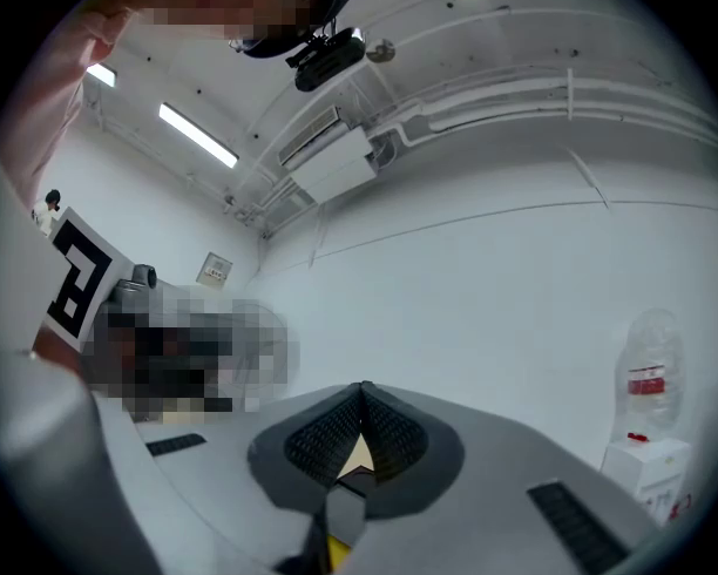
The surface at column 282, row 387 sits 53.7 in from the camera.
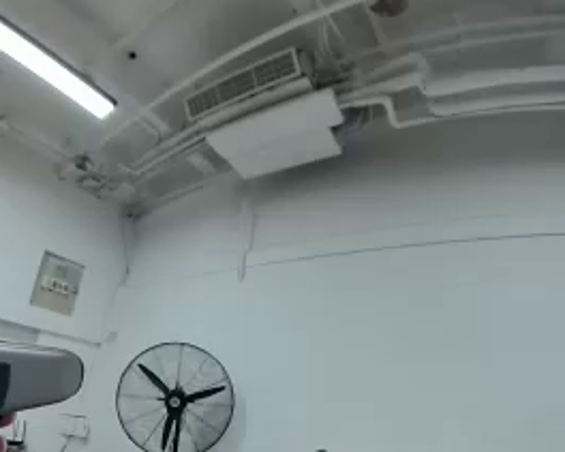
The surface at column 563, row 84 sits 56.0 in from the camera.
